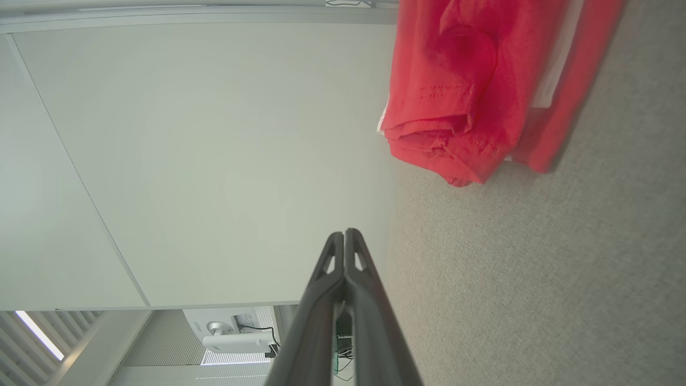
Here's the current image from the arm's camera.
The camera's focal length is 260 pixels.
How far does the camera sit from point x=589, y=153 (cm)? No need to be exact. Around 13 centimetres.
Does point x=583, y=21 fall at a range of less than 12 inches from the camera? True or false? True
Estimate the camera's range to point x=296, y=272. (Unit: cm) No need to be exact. Roughly 101 centimetres from the viewpoint.
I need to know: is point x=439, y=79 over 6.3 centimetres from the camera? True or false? True
